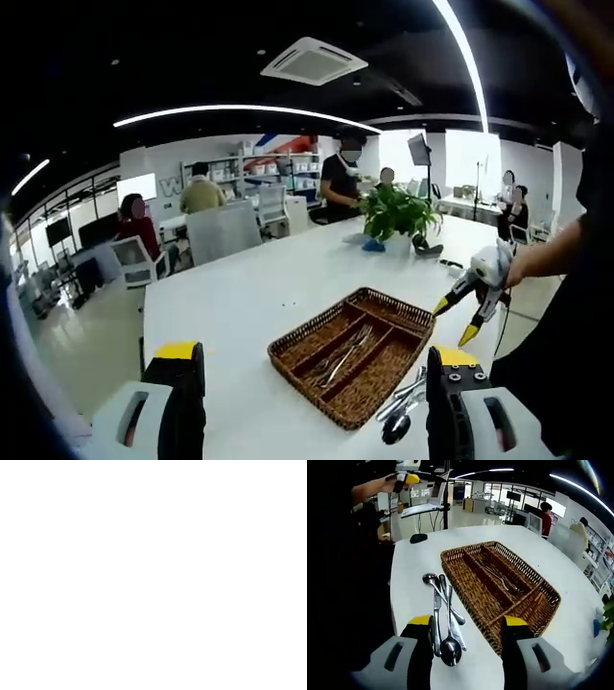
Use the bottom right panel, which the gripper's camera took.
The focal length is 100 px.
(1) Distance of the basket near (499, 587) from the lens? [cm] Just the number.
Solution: 23.9
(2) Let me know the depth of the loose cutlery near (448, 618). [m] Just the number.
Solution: 0.213
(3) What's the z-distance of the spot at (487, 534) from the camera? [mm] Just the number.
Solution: 585
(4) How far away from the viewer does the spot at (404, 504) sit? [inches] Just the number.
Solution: 158.9
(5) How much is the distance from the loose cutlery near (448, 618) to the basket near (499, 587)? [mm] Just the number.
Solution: 143
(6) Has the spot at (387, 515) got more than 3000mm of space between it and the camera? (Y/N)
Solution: N
